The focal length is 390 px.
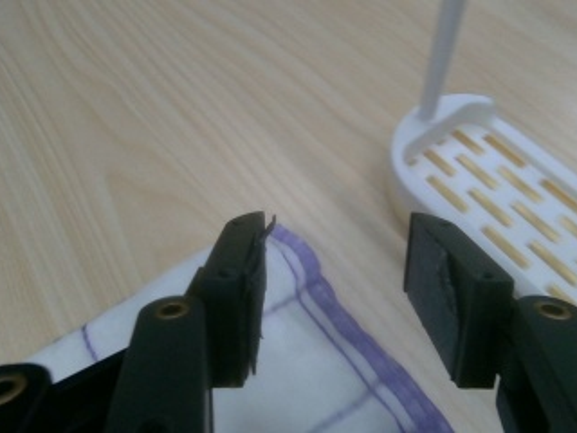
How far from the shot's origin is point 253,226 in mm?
92

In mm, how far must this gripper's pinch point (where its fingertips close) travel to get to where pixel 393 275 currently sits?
64

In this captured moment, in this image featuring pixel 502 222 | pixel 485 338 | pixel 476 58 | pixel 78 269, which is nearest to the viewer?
pixel 485 338

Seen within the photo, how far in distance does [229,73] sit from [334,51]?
0.062 metres

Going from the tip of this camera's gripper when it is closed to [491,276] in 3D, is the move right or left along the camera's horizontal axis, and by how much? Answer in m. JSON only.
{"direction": "right", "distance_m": 0.025}

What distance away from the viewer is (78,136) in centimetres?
21.6

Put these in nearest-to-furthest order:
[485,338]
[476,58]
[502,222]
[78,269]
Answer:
[485,338], [502,222], [78,269], [476,58]

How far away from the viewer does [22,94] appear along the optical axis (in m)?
0.234

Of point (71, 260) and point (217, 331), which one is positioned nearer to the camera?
point (217, 331)

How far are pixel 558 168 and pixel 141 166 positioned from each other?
19.5 centimetres

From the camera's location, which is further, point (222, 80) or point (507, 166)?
point (222, 80)

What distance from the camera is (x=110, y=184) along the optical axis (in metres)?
0.200

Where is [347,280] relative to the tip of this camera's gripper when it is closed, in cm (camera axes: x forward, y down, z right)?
(5.3, 1.8, 1.3)

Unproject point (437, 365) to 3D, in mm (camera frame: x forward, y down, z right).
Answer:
(147, 57, 57)

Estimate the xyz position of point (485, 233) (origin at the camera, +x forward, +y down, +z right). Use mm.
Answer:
(155, 7, 80)

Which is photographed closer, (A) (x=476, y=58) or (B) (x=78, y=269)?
(B) (x=78, y=269)

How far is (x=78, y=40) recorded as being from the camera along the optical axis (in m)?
0.251

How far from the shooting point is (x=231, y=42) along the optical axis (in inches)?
9.39

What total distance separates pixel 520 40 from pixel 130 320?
25.1 cm

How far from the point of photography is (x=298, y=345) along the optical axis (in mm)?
155

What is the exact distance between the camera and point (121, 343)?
16.3cm

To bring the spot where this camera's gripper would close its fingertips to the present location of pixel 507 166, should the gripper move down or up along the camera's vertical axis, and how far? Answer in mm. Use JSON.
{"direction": "up", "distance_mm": 30}

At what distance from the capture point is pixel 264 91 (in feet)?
0.717

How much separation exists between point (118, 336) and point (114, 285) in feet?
0.075

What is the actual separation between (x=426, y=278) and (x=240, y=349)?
0.149ft

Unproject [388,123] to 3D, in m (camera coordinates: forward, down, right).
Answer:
(0.201, -0.048, 0.052)

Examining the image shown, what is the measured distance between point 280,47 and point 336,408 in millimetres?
195
